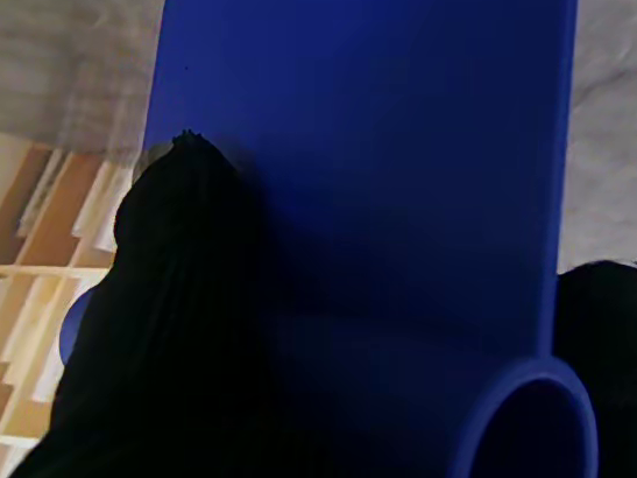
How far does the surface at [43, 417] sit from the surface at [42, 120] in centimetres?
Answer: 20.9
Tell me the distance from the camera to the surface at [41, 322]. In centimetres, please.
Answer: 47.0
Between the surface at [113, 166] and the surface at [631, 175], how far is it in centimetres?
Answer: 39.7
